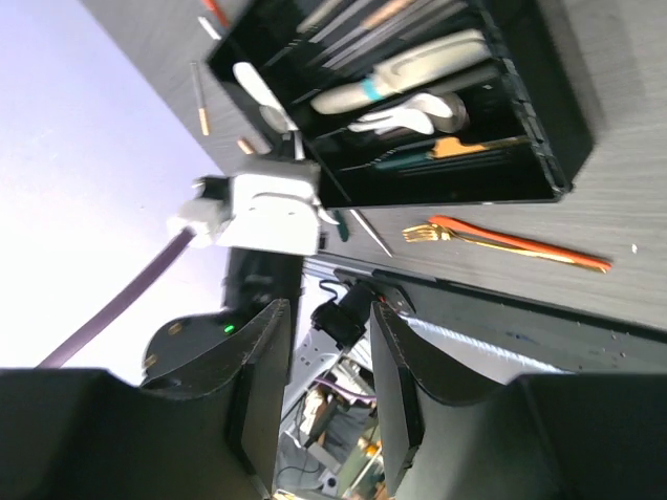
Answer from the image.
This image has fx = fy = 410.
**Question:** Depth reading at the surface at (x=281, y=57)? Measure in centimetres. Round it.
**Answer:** It's roughly 40 cm from the lens.

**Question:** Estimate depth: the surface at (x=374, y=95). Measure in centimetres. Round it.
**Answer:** Maybe 35 cm.

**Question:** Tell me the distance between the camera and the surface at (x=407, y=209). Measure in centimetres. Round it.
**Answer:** It's about 48 cm away.

